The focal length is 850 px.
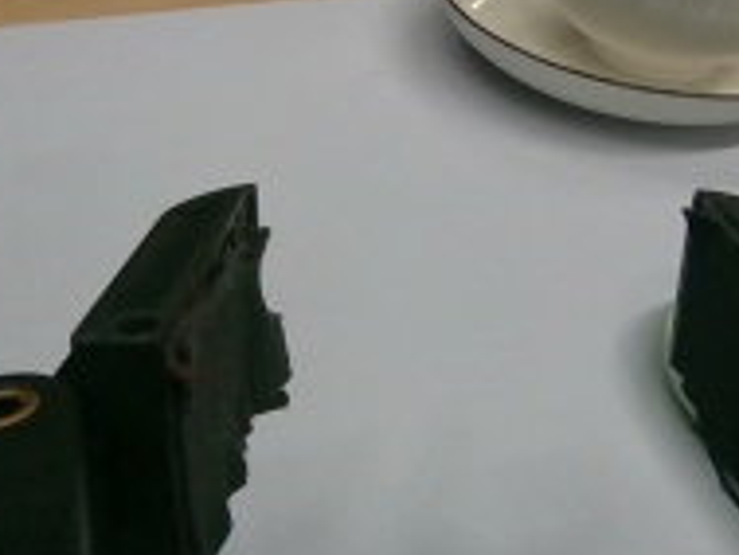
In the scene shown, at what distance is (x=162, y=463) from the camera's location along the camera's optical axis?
0.076 meters

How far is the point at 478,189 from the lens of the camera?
29.7 centimetres

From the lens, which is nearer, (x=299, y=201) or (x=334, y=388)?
(x=334, y=388)

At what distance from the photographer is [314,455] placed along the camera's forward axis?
8.47 inches

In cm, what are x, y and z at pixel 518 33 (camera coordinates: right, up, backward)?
(6.6, 10.8, -36.9)

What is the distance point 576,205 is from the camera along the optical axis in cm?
29.3

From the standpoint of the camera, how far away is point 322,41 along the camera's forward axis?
0.370 m

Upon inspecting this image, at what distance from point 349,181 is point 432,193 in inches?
1.14

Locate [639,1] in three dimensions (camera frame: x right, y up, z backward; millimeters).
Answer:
(96, 98, -294)

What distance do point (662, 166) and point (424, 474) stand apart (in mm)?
166

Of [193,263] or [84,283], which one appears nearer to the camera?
[193,263]

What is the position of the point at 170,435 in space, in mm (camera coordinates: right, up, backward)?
(-17, -14, -76)

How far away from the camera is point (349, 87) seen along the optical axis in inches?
13.48

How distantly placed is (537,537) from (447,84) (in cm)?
20.5

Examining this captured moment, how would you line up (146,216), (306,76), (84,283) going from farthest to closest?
(306,76), (146,216), (84,283)

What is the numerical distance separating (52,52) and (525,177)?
203 mm

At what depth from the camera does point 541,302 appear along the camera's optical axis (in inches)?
10.13

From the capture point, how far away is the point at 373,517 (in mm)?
203

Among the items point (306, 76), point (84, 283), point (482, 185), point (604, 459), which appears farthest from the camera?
point (306, 76)

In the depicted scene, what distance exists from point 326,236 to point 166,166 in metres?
0.067

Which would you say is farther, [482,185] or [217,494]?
[482,185]

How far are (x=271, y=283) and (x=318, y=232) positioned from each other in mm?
28

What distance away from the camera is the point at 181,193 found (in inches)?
11.37
